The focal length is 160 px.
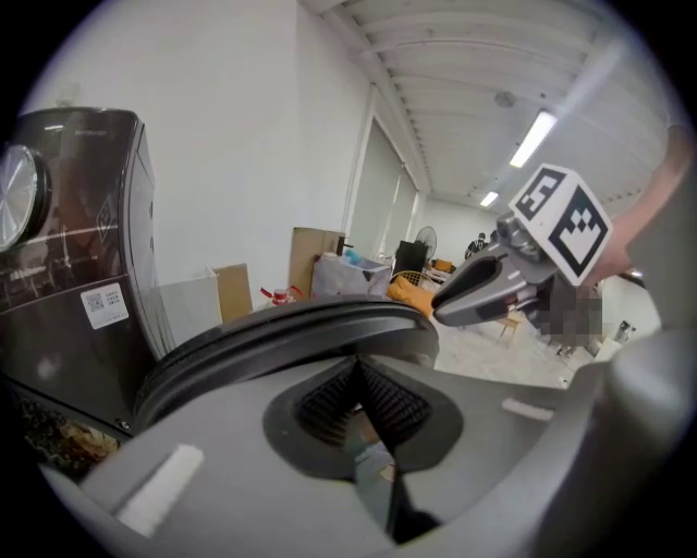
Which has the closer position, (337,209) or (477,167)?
(337,209)

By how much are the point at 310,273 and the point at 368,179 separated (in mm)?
1492

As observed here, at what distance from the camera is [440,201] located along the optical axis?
175.29 inches

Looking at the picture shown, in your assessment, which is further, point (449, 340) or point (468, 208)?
point (468, 208)

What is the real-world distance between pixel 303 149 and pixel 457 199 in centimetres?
498.9

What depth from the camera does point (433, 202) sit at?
4549 millimetres

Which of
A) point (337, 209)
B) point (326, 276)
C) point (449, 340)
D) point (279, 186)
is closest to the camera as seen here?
point (279, 186)

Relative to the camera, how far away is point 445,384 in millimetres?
65

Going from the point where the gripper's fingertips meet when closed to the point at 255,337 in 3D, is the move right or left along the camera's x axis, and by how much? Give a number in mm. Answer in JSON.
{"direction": "left", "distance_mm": 72}

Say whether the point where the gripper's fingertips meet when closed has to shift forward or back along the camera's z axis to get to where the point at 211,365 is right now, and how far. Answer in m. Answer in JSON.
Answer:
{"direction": "back", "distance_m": 0.029}

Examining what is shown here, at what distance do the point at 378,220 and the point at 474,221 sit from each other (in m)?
3.58

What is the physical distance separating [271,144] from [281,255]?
67.8cm

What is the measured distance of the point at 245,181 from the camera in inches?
26.59

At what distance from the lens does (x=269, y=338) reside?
0.10 meters

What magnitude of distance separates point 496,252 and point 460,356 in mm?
1935

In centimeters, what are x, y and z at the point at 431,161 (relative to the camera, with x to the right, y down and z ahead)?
(166.1, -244.3, 282.2)

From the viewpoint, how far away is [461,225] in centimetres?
426.6

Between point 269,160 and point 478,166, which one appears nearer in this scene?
point 269,160

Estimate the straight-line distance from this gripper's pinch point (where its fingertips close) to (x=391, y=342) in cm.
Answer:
2.5

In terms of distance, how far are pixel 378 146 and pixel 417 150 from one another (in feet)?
3.87

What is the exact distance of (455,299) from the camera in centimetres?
15.5

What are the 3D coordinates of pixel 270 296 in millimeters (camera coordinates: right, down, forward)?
(-351, 82, 657)

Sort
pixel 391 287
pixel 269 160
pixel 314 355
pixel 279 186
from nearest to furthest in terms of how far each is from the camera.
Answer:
pixel 314 355
pixel 269 160
pixel 279 186
pixel 391 287

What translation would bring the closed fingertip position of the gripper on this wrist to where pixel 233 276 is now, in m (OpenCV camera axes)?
(-0.634, -0.063, 0.643)

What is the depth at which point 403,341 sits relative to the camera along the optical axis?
0.418 ft

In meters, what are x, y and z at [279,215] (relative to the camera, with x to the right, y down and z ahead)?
(-0.451, -0.387, 0.925)

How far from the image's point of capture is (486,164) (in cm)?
206.6
